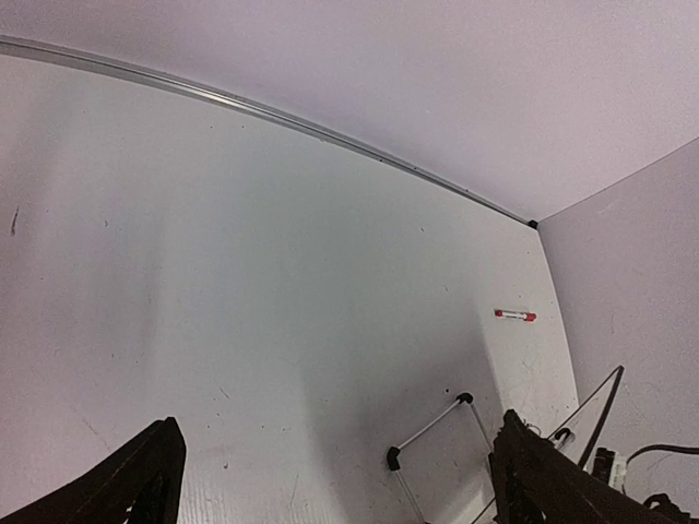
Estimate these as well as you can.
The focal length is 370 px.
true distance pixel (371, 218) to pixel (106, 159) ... 0.318 m
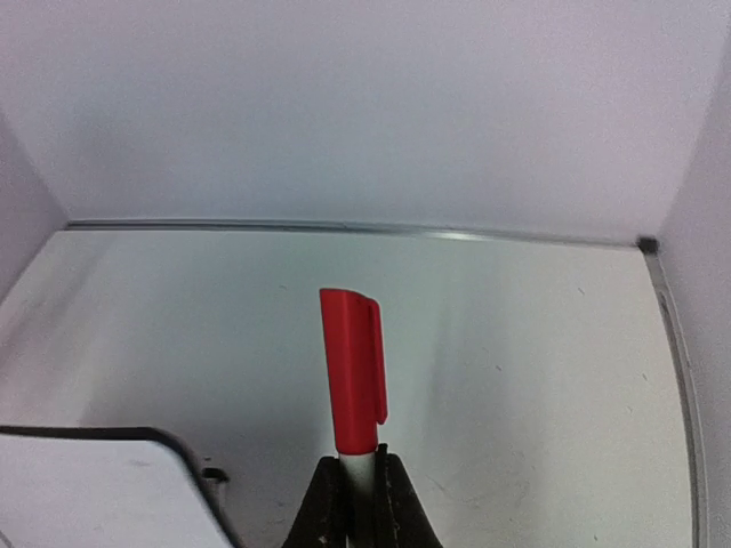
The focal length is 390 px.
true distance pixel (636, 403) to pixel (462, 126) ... 0.351 m
